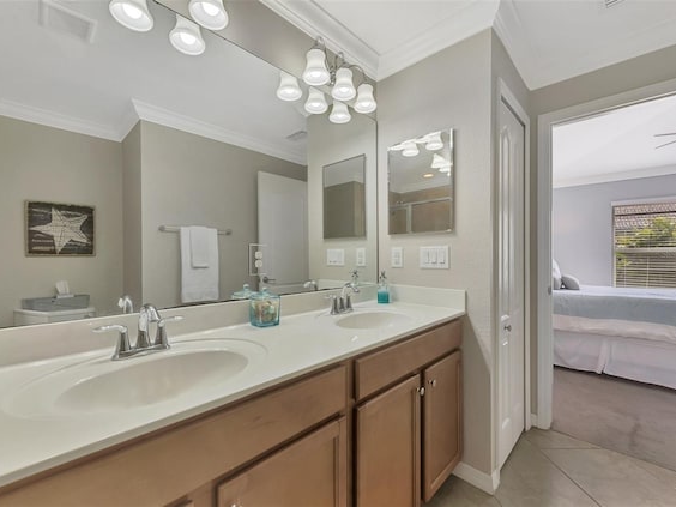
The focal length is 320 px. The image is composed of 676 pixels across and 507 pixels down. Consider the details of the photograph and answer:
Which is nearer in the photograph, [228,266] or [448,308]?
[228,266]

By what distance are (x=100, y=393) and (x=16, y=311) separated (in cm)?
36

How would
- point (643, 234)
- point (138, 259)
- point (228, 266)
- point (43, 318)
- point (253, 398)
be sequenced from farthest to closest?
point (643, 234)
point (228, 266)
point (138, 259)
point (43, 318)
point (253, 398)

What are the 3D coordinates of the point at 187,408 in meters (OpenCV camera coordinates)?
(-0.29, 0.30, 0.60)

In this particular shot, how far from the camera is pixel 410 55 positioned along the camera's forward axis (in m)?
1.82

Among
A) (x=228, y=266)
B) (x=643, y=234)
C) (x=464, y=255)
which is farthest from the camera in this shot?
(x=643, y=234)

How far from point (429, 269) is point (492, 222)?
0.39 meters

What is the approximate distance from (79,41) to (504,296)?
209cm

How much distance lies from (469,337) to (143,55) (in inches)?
73.1

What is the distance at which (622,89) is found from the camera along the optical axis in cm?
188

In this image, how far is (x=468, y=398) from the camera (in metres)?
1.65

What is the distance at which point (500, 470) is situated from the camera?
1.74 metres

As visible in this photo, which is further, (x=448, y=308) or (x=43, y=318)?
(x=448, y=308)

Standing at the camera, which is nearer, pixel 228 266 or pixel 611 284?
pixel 228 266

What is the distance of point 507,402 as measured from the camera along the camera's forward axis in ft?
5.97

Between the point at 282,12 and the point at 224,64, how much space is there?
0.43 meters

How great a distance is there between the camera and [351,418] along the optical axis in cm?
103

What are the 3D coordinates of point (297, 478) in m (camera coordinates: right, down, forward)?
(-0.11, 0.59, 0.83)

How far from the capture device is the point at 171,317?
3.63ft

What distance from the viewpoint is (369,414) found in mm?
1065

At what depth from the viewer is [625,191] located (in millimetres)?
5271

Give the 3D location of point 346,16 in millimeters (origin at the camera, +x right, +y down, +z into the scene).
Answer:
(40, -1193, 1596)

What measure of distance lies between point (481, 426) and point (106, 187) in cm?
191
